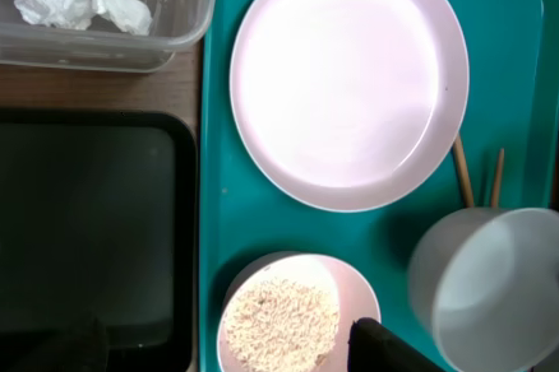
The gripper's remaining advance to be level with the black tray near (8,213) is 17.5cm.
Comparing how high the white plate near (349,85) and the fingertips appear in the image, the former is higher.
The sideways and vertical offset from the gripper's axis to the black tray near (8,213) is 15.1cm to the left and 6.7cm down.
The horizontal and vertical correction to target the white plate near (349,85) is 9.1cm to the right and 0.4cm up.
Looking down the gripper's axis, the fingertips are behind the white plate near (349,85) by 24.7cm.
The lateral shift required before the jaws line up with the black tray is 15.1cm to the left.
